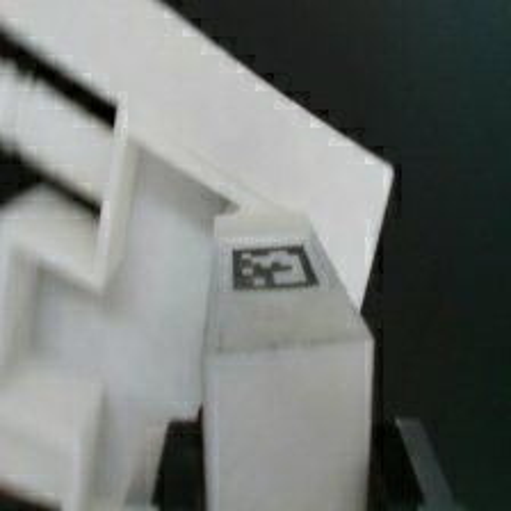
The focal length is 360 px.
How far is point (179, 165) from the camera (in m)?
0.122
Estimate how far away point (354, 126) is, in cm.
15.2
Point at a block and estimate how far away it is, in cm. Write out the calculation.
Location: (279, 343)
Edge pixels: (206, 360), (372, 360)
Apparent size = 372 - 206 = 166 px
True size: about 3.0 cm
Distance from the camera = focal length * true size / apparent size = 360 * 3.0 / 166 = 6.5 cm
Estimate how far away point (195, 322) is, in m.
0.157
